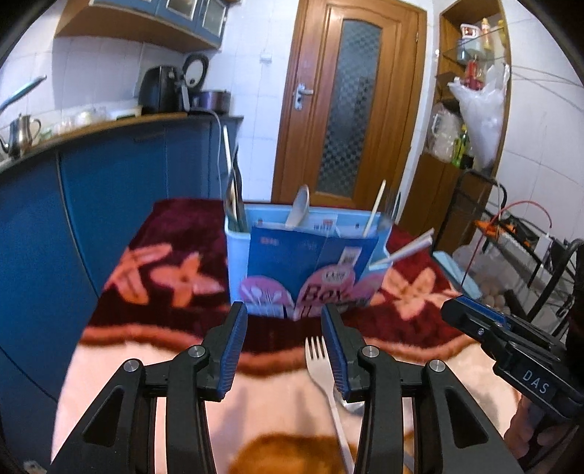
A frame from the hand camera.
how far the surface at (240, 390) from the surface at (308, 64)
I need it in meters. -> about 1.561 m
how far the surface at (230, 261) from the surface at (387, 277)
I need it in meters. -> about 0.262 m
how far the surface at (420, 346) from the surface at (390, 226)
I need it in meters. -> about 0.157 m
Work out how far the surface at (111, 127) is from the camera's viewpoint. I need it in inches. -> about 16.7 in
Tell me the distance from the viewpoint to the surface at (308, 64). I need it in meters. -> about 1.121 m
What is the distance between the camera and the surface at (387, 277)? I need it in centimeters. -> about 35.2 cm
